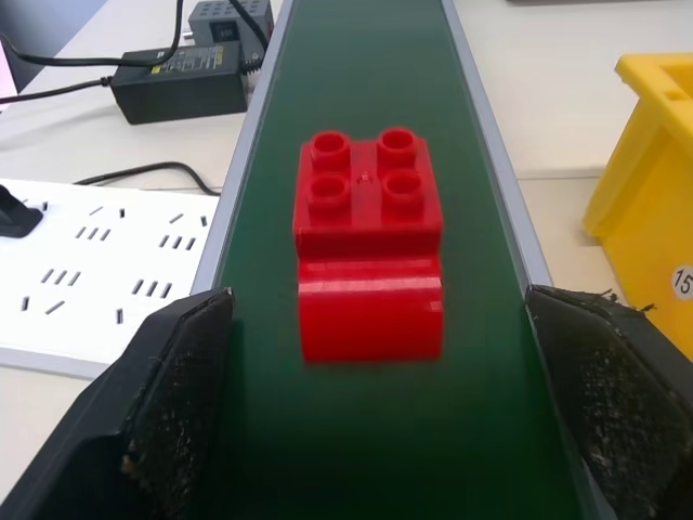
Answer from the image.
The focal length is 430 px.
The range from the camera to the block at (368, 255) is 9.7 cm.
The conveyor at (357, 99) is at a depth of 17.6 cm.
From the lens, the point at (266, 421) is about 9.1 cm away.
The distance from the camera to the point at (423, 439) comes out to 8.8 cm.
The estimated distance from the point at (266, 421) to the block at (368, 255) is 4.2 cm.
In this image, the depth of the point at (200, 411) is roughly 7.8 cm.
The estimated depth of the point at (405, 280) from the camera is 9.6 cm.
